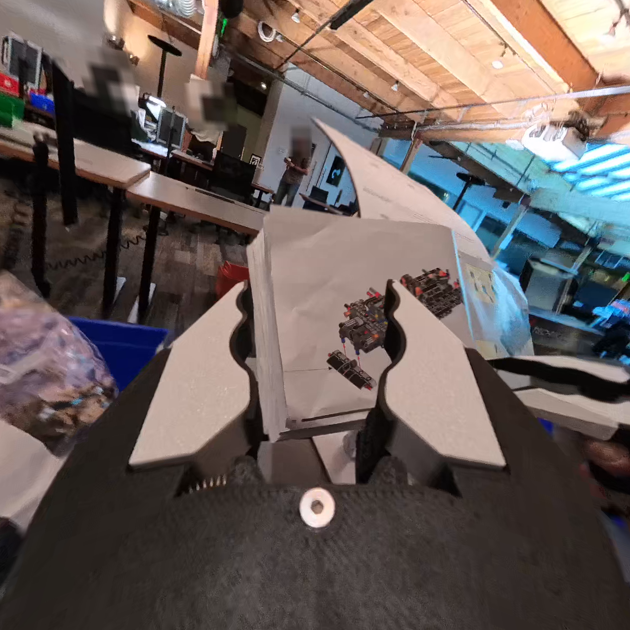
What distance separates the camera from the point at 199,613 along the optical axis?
0.04 meters

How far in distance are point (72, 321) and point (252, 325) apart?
18.9 cm

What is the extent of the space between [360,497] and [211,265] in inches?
119.86

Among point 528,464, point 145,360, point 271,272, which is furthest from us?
point 145,360

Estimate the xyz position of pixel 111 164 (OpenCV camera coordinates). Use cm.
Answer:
(-103.2, -77.2, 144.5)

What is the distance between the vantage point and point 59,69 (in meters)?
0.52

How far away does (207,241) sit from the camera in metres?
3.42

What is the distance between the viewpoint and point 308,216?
266 mm

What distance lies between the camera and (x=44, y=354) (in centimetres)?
23.8

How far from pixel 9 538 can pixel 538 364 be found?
1.235 ft

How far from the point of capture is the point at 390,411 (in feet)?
0.23

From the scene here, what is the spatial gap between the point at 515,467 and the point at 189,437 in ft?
0.23

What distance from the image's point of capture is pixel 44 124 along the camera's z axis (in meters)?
2.82

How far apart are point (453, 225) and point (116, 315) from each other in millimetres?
1880

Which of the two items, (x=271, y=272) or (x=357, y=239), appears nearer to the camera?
(x=271, y=272)

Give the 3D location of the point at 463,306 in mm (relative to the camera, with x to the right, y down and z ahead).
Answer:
(162, -10, 306)

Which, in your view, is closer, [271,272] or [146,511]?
[146,511]

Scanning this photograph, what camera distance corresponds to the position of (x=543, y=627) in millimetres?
38

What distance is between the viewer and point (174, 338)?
1.69 m

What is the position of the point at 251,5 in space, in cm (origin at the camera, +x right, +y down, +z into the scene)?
(-101.1, -498.7, 448.3)

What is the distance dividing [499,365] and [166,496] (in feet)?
0.87

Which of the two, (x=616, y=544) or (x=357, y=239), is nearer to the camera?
(x=357, y=239)

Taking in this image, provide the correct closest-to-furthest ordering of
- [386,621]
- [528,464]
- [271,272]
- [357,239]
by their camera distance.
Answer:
[386,621] → [528,464] → [271,272] → [357,239]
